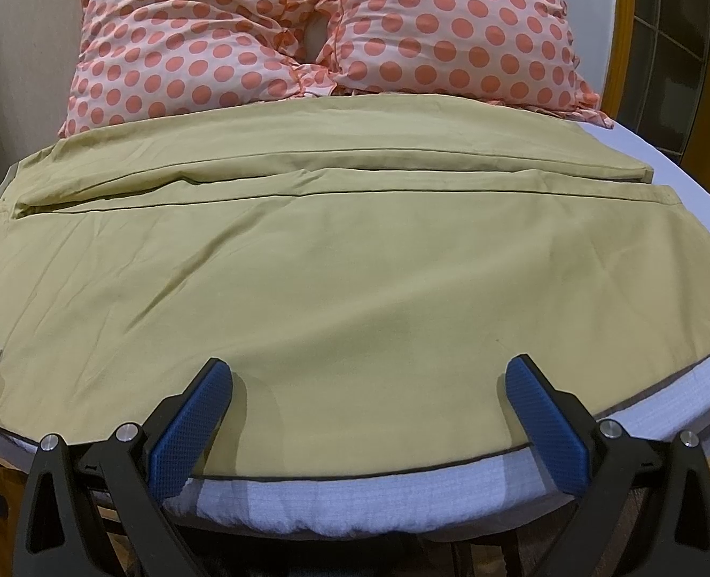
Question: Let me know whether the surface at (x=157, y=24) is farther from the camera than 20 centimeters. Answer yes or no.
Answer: yes

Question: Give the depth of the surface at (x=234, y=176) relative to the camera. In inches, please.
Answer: 9.2 inches

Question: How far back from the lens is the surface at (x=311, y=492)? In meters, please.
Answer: 0.091 meters

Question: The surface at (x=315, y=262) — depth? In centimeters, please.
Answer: 15.9 centimeters

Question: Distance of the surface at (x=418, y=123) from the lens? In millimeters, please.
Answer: 295 millimeters

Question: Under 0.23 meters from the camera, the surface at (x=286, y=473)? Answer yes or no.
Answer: yes

